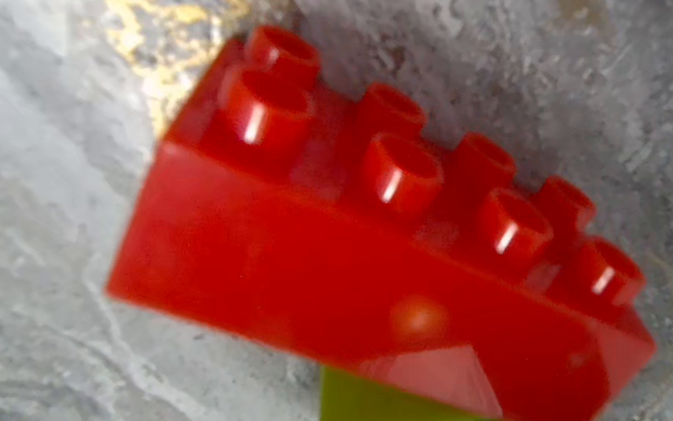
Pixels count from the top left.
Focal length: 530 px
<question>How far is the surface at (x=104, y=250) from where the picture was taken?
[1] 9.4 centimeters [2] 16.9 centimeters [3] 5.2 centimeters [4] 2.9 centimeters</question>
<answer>1</answer>
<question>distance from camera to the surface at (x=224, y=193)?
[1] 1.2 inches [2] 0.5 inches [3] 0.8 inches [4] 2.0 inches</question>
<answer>4</answer>
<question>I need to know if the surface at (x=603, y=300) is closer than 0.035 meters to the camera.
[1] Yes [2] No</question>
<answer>2</answer>
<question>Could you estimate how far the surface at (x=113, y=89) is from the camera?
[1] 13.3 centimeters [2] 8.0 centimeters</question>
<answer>2</answer>
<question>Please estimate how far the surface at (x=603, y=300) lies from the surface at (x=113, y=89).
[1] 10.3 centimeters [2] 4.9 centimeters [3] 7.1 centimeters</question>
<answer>3</answer>
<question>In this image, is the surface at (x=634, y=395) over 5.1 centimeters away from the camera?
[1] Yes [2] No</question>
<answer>1</answer>
